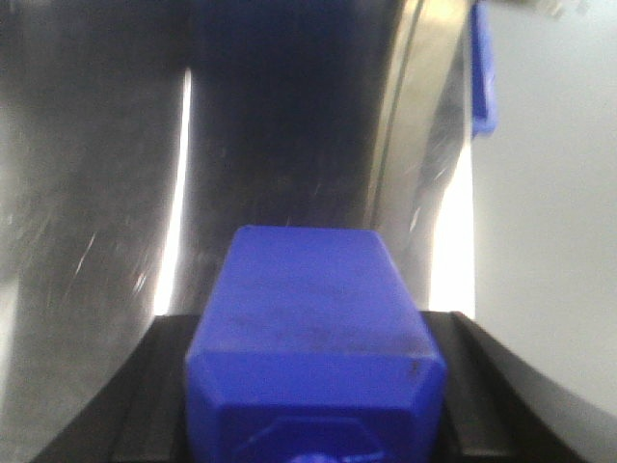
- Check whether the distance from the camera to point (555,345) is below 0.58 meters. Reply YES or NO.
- NO
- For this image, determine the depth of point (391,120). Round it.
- It's roughly 0.37 meters from the lens.
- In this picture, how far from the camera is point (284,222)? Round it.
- Roughly 0.31 meters from the viewpoint.
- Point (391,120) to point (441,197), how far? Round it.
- About 0.08 meters apart.
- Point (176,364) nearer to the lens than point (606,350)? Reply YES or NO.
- YES
